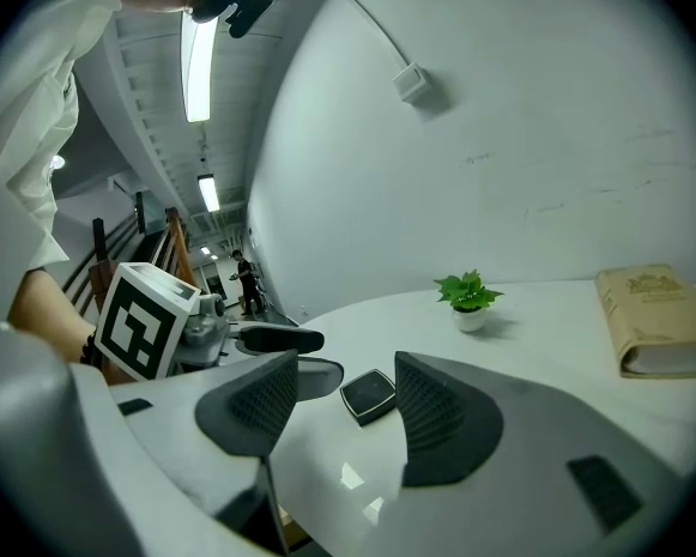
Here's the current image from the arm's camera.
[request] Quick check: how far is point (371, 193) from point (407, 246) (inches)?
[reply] Around 9.6 in, point to point.
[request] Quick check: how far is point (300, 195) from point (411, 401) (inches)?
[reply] Around 50.6 in, point to point.
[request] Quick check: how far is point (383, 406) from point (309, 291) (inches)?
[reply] Around 57.8 in, point to point.
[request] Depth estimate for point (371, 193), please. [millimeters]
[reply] Roughly 639 mm.
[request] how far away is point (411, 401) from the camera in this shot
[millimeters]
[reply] Estimated at 75 mm.
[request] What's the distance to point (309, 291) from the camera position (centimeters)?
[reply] Its depth is about 160.8 cm.
